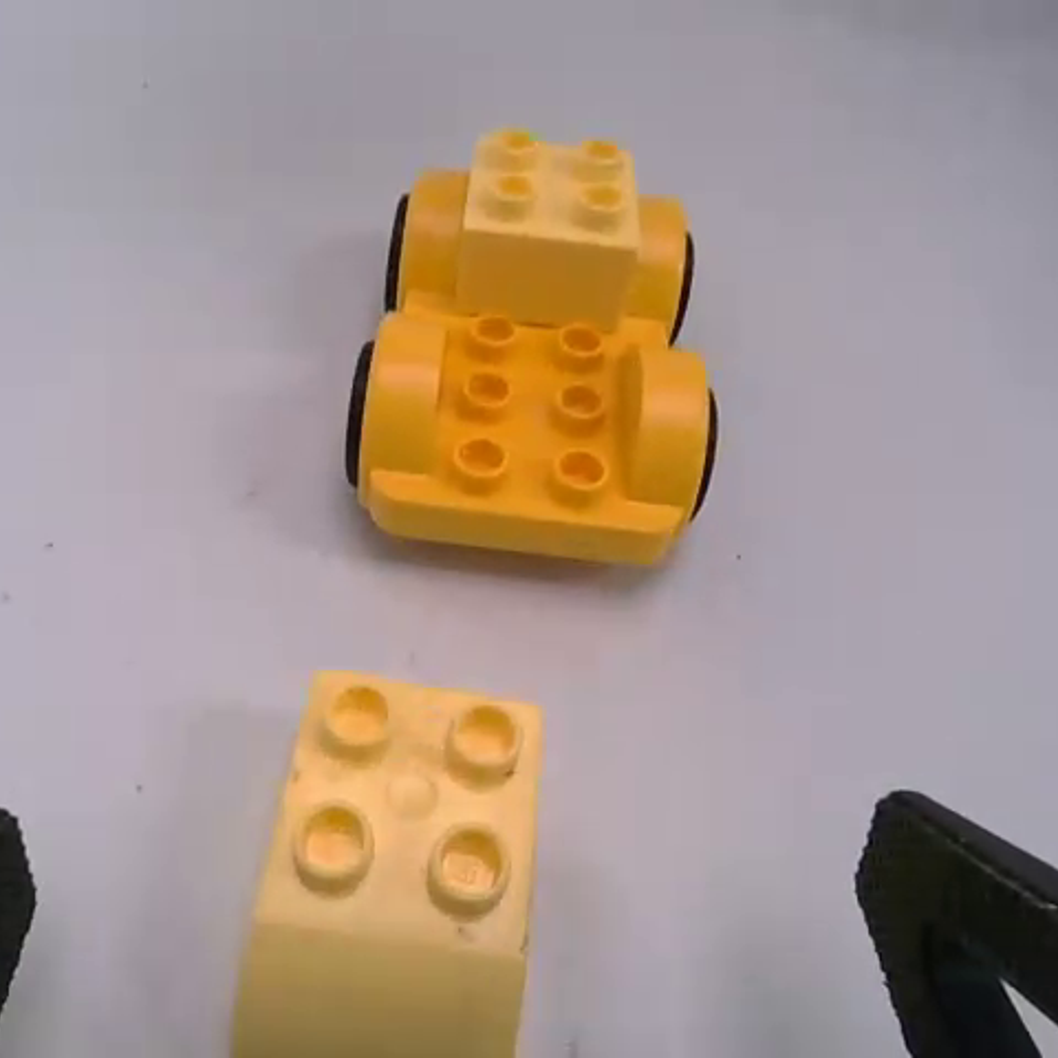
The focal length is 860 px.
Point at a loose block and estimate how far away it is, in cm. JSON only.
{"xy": [391, 951], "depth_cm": 9.3}
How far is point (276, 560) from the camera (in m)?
0.15
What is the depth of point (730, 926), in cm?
11.9
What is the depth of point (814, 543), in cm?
16.3
